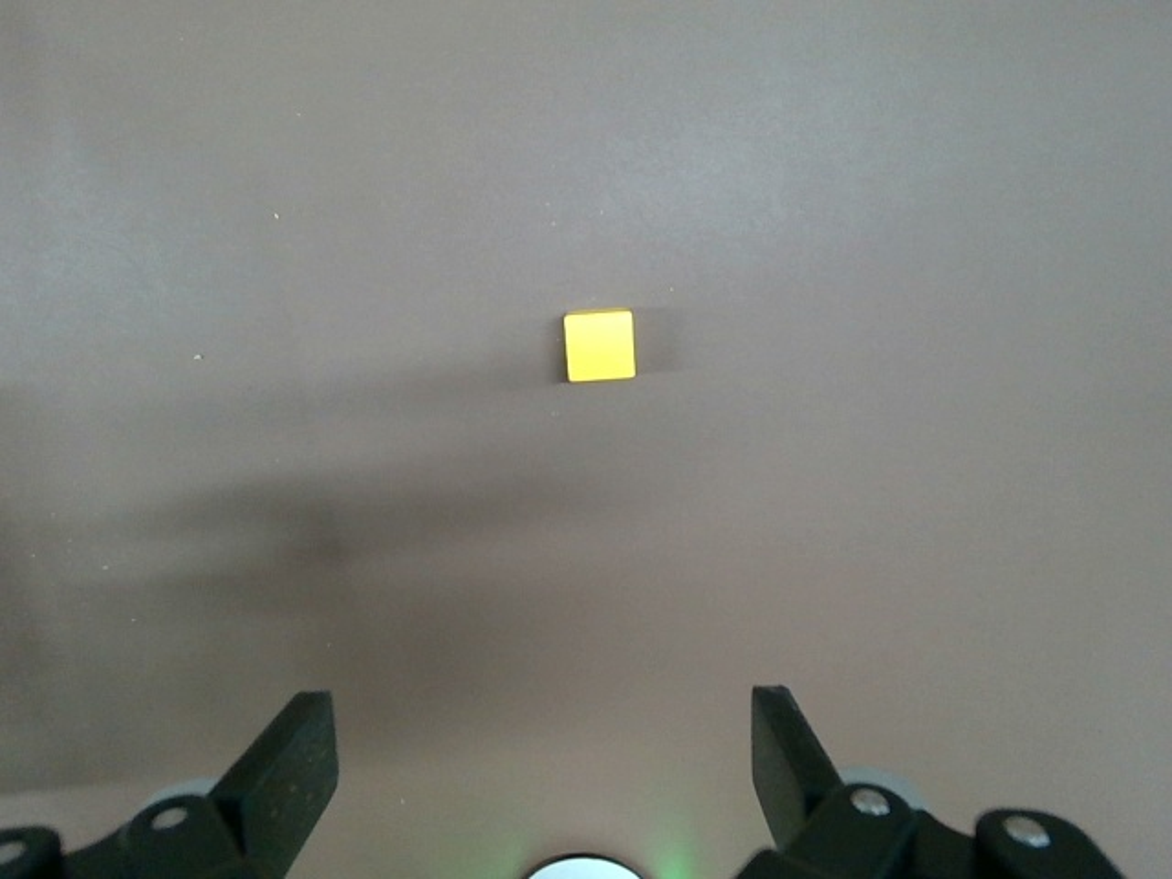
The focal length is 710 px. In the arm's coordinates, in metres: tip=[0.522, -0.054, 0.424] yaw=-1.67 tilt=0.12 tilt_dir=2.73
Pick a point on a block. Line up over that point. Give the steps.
Block: pixel (599, 337)
Going straight down, the gripper lands at: (591, 393)
Offset right in the picture: about 0.007 m
Offset up in the picture: about 0.048 m
Picture right, in the arm's axes = (cos(yaw), sin(yaw)) = (cos(-1.67), sin(-1.67)) = (-0.099, -0.995)
Picture up, in the arm's axes = (-sin(yaw), cos(yaw)) = (0.995, -0.099)
Move = offset right * picture right + offset up * picture up = 0.007 * (-0.099, -0.995) + 0.048 * (0.995, -0.099) = (0.047, -0.012) m
Target = tip + move = (0.522, -0.054) + (0.047, -0.012) = (0.569, -0.066) m
Distance to move = sqrt(0.047^2 + (-0.012)^2) = 0.049 m
Lined up to begin with (within 0.02 m)? 0.049 >= 0.02, so no
